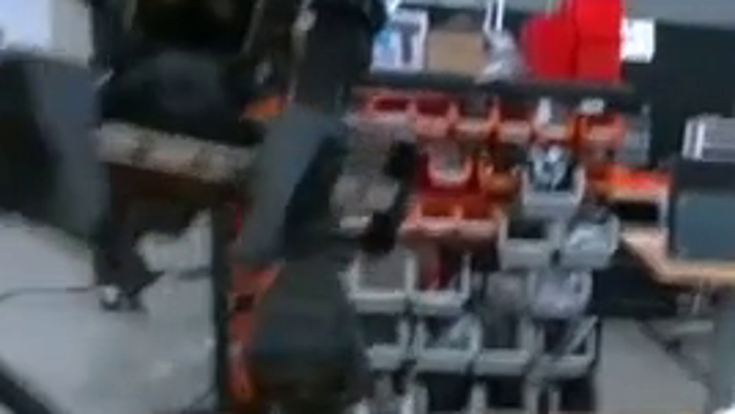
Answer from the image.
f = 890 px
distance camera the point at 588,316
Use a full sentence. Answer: The range from the camera to the point at 588,316 is 2360 mm.
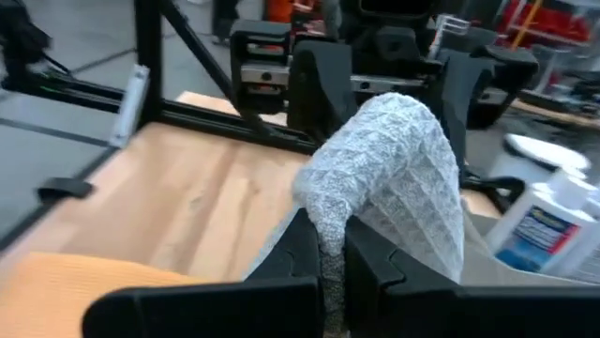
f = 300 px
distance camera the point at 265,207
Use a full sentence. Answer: The range from the camera to the point at 265,207 is 471 mm.
